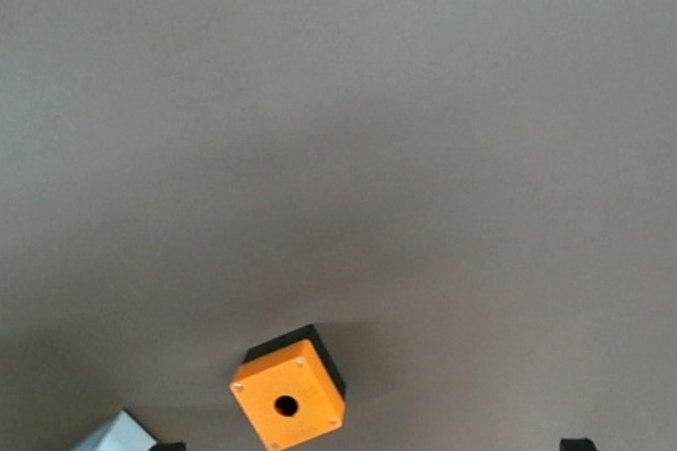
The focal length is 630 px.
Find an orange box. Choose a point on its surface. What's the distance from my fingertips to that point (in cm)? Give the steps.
Where the fingertips would meet: at (374, 450), depth ≈ 16.4 cm
Orange box: at (287, 385), depth ≈ 54.1 cm
Forward = object depth − fingertip depth = 54.1 − 16.4 = 37.7 cm
Right of the fingertips ≈ -9.9 cm
Down from the fingertips ≈ 8.1 cm
Straight-line distance = √(forward² + right² + down²) = √(37.7² + (-9.9)² + 8.1²) = 39.8 cm
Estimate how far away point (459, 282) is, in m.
0.581
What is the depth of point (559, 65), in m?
0.524
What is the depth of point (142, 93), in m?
0.528
